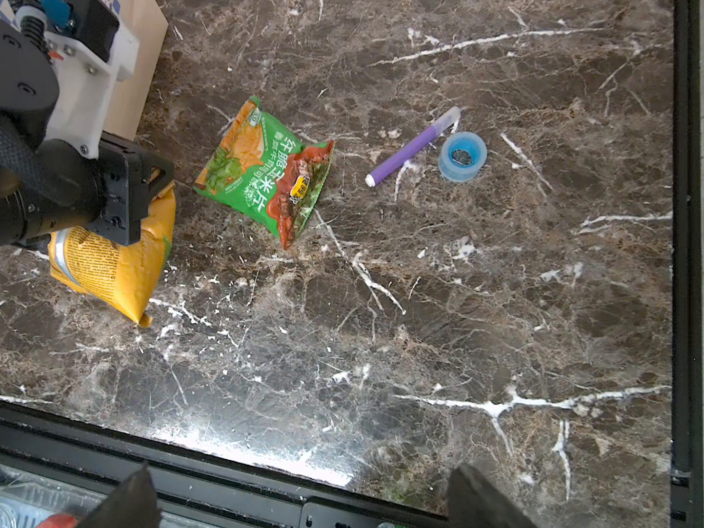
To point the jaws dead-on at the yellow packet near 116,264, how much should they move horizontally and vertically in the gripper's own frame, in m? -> Left by 0.159m, down by 0.023m
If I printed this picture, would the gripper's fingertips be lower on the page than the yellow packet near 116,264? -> Yes
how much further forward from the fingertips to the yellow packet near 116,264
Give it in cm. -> 20.5cm
